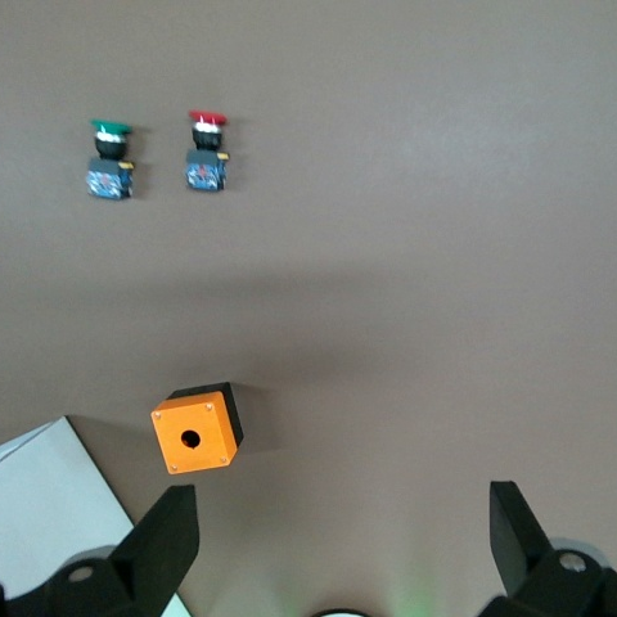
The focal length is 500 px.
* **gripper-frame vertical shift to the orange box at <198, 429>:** 115 mm down
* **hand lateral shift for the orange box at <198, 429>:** 181 mm left
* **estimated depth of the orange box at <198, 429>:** 544 mm
